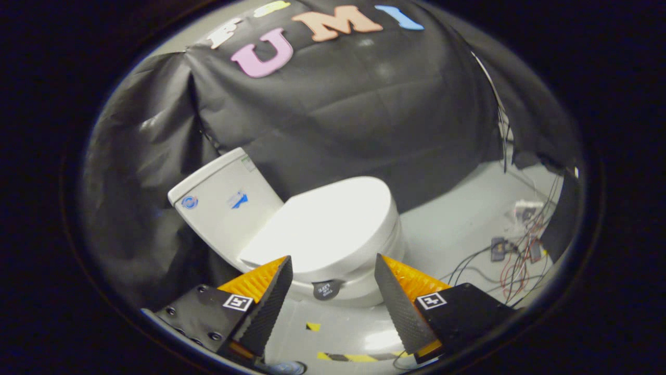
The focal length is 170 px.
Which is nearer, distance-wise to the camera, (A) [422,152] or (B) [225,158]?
(B) [225,158]

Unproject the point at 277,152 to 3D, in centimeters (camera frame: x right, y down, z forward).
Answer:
(-28.9, -23.3, 76.9)

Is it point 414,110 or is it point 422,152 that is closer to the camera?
point 414,110

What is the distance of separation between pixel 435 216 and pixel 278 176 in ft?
2.76

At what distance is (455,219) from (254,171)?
95.7 centimetres

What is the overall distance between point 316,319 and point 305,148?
860mm

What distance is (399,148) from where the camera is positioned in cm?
72.6

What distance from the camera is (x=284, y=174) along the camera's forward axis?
2.696ft

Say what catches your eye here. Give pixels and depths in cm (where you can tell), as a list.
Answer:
- cistern (223, 203): 47.3 cm
- small dark round tag (326, 289)
- white toilet (359, 284)
- grey floor (458, 224): 67.1 cm

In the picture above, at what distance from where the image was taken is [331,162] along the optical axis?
0.78 meters

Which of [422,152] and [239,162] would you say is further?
[422,152]

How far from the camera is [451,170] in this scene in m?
0.77

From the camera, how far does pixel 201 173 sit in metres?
0.41

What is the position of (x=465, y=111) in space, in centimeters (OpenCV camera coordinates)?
(66.5, -49.0, 58.7)

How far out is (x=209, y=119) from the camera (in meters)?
0.65

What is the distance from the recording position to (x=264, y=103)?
648mm

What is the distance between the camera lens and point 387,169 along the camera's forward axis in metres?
0.78

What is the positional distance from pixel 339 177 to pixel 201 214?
24.41 inches
